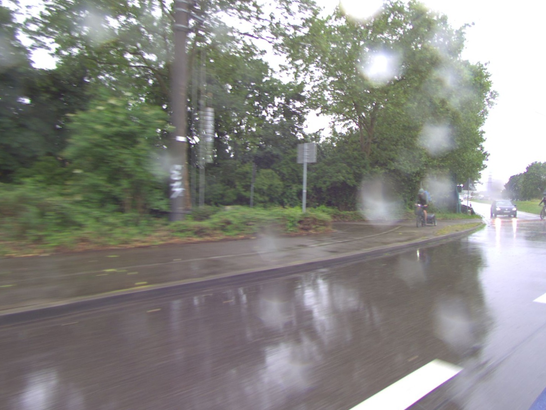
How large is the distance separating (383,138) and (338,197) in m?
9.70

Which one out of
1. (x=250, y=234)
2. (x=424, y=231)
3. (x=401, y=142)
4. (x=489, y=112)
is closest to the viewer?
(x=250, y=234)

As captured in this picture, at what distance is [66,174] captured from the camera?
1515cm

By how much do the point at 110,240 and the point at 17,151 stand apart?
10.3 m

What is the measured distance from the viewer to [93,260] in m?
8.04

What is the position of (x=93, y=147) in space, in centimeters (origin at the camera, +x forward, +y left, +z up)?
(951, 462, 142)

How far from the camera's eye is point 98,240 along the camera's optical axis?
8604mm

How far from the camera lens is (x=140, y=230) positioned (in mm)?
9662

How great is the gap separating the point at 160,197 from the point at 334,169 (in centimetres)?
1449

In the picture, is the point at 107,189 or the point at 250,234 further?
the point at 250,234

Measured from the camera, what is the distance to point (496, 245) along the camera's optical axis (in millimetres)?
11543

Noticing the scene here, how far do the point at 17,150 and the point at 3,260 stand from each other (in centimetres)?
1081

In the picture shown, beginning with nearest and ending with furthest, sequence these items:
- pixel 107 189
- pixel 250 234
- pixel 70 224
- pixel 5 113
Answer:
pixel 70 224
pixel 107 189
pixel 250 234
pixel 5 113

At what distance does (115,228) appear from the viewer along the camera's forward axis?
370 inches

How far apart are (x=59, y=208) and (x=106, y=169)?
65.5 inches

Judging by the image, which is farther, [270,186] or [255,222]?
[270,186]

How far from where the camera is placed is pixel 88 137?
9386 mm

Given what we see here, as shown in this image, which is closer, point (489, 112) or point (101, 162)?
point (101, 162)

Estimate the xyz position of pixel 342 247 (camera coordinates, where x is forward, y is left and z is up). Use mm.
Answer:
(9860, -1807, -1046)

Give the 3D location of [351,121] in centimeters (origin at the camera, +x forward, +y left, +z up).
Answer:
(3263, -686, 697)

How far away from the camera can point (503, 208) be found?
34.8 meters

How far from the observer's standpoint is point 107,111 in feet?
32.7

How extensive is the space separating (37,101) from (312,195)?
15729 mm
